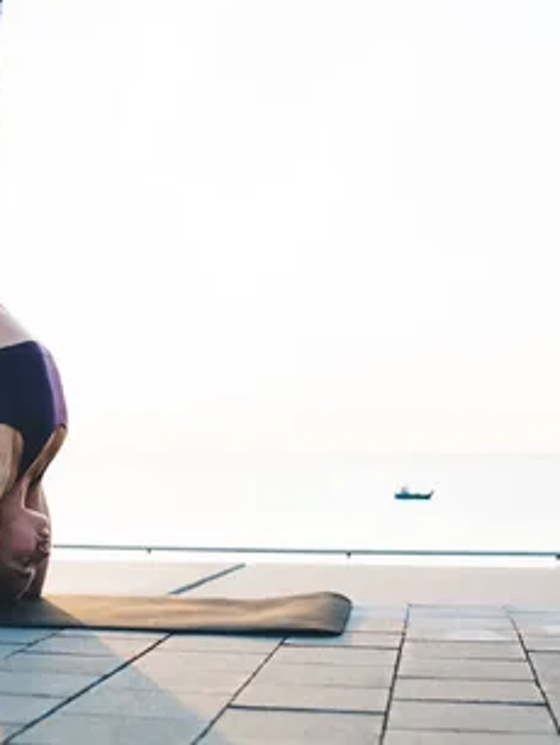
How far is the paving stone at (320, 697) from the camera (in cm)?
281.8
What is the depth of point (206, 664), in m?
3.359
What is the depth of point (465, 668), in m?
3.230
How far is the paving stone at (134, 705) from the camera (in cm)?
271.3
